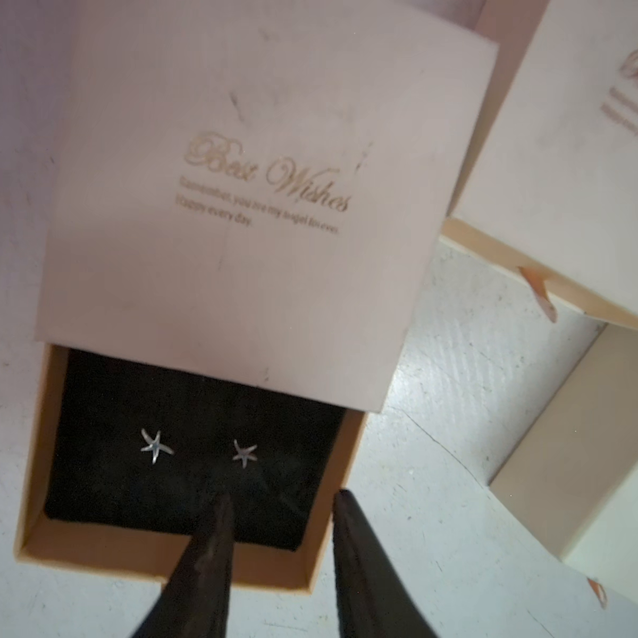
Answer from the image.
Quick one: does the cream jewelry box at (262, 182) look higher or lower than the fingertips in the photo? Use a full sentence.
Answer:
In the photo, the cream jewelry box at (262, 182) appears higher than the fingertips.
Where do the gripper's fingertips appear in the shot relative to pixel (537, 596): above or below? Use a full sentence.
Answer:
The gripper's fingertips appear above pixel (537, 596) in the shot.
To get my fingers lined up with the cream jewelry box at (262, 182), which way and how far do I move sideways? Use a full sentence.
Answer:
The off-center distance of the cream jewelry box at (262, 182) from the gripper centerline is 0.3 centimeters left.
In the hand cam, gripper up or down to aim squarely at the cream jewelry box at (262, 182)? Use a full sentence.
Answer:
To point right at the cream jewelry box at (262, 182), the image-frame shift for the gripper is up.
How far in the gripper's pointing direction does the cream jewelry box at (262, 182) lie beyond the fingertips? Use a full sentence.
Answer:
Along where the gripper points, the separation between its tips and the cream jewelry box at (262, 182) is 2.7 centimeters.
